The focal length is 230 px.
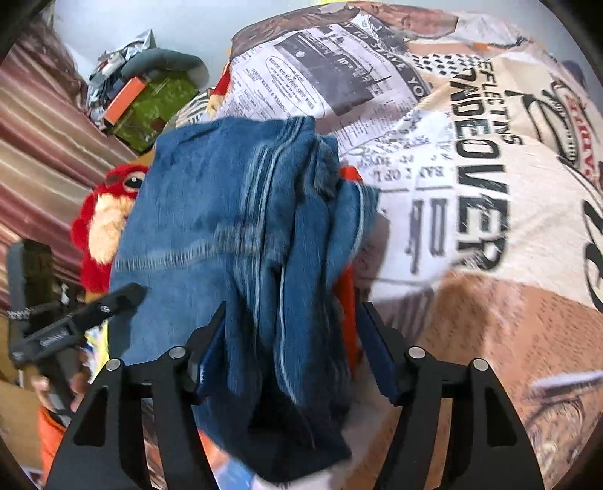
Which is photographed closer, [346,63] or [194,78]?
[346,63]

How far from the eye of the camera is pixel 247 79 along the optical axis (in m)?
0.210

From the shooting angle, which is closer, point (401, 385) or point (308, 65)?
point (401, 385)

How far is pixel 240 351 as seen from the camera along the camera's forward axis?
0.090 metres

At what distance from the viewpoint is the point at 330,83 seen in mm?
195

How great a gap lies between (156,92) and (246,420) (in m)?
1.514

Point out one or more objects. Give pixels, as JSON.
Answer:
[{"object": "newspaper-print bedspread", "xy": [472, 189]}]

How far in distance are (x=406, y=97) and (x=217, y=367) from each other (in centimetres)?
25.5

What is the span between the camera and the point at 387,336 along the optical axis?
82 millimetres

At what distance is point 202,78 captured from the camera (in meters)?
1.110

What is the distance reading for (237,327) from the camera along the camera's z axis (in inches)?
3.71

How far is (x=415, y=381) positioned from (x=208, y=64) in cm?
161.0

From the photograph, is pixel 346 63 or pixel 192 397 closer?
pixel 192 397

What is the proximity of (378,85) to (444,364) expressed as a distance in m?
0.246

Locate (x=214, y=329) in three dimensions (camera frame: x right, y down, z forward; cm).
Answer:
(-3.2, 3.2, 8.6)

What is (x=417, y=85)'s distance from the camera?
0.163m

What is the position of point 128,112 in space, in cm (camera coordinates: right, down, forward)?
(-90.8, -75.9, 86.2)

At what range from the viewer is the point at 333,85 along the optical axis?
0.639 ft
